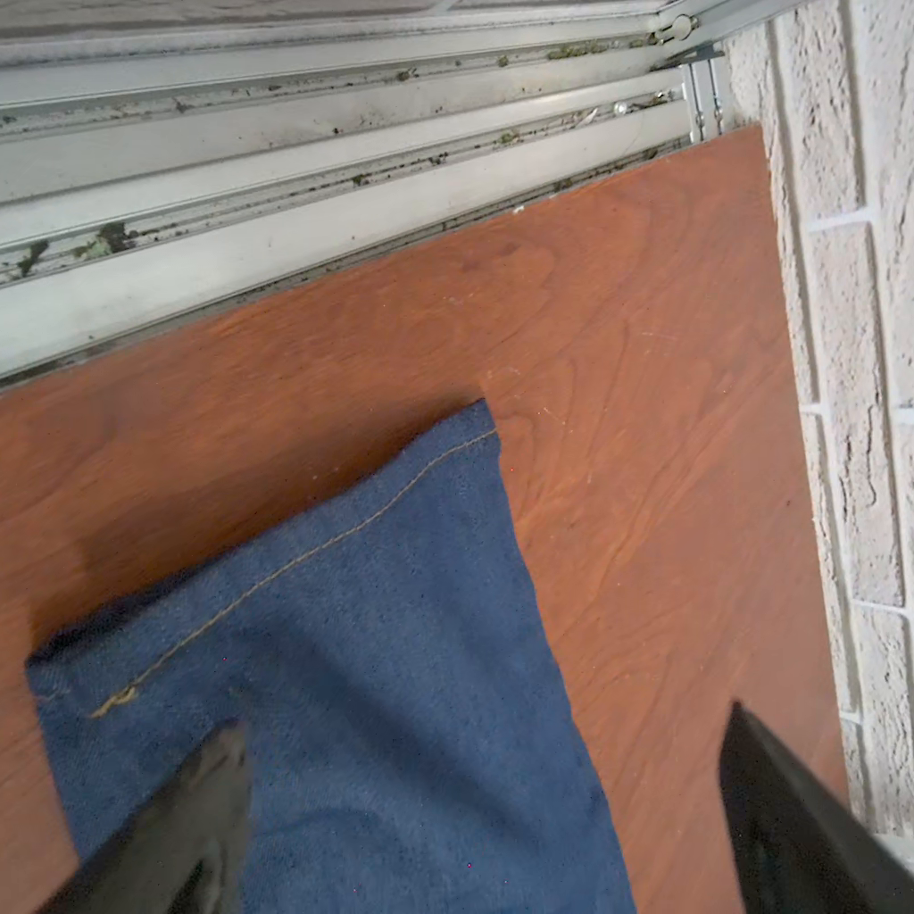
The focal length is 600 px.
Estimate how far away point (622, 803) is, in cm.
33.8
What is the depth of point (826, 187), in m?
0.442
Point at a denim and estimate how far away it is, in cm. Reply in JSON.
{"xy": [357, 636], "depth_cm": 21.1}
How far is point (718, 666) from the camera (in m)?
0.419
